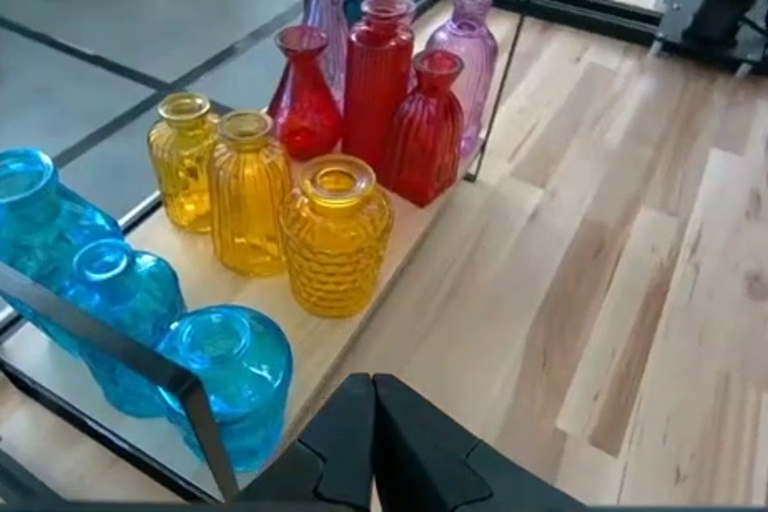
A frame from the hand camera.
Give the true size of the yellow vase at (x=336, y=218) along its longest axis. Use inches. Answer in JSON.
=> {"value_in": 4.2}
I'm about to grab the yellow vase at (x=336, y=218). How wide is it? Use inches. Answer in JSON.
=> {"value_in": 2.6}
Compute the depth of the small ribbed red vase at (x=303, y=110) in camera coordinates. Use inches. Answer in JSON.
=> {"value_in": 17.6}
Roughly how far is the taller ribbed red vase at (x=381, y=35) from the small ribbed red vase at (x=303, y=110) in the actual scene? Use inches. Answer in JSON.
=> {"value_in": 3.5}
